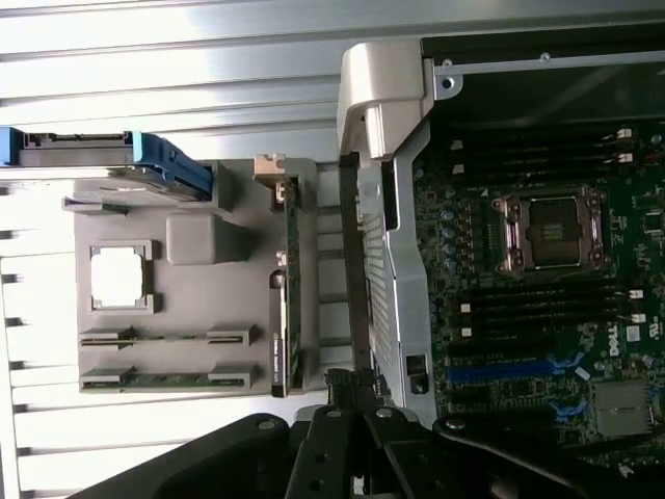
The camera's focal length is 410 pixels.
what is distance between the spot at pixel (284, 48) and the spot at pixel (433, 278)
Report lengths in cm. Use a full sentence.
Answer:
The real-world distance between the spot at pixel (284, 48) and the spot at pixel (433, 278) is approximately 24.8 cm.
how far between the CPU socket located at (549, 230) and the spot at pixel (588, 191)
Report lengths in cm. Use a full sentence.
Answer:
The real-world distance between the CPU socket located at (549, 230) and the spot at pixel (588, 191) is approximately 4.9 cm.
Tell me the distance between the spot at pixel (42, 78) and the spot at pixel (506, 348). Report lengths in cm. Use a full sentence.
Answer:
distance from the spot at pixel (42, 78) to the spot at pixel (506, 348) is roughly 48.2 cm
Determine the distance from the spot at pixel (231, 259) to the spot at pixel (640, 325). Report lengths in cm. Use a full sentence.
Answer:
The 3D distance between the spot at pixel (231, 259) and the spot at pixel (640, 325) comes to 35.7 cm.
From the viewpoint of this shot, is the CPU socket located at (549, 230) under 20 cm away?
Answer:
No.
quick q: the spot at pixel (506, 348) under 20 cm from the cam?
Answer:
No.
